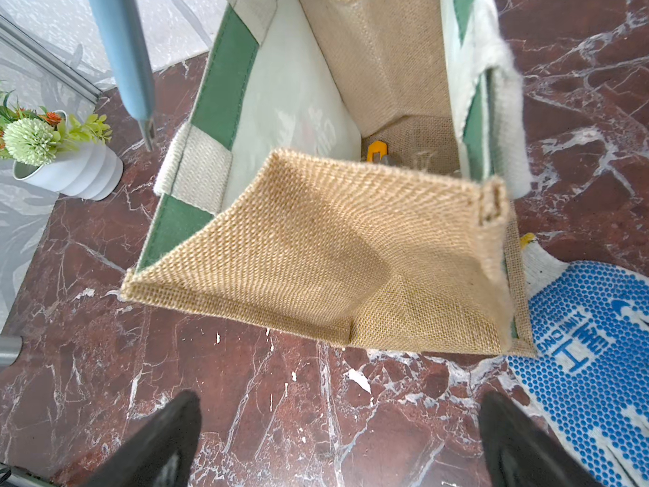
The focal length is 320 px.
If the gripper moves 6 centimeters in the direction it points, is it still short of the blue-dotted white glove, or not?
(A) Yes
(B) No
A
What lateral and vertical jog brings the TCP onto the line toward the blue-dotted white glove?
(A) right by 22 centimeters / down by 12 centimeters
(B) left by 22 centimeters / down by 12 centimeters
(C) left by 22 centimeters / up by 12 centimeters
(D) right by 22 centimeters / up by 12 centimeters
A
